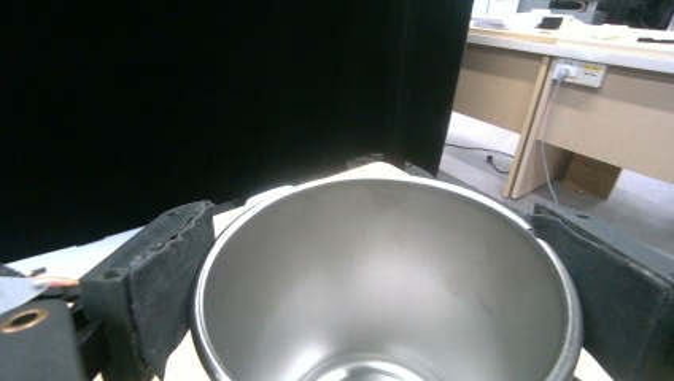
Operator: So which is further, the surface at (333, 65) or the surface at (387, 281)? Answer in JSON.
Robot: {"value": "surface at (333, 65)"}
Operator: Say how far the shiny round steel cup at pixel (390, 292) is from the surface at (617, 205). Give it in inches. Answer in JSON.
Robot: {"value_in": 84.1}
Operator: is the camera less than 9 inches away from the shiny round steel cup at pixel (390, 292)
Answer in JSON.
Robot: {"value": true}
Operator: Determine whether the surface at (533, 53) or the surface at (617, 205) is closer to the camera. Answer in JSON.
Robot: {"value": "surface at (533, 53)"}
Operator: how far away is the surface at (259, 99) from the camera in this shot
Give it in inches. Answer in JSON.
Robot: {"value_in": 37.6}
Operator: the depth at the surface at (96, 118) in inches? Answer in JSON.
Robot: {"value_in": 27.8}
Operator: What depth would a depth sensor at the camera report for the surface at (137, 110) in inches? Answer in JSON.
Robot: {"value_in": 29.7}
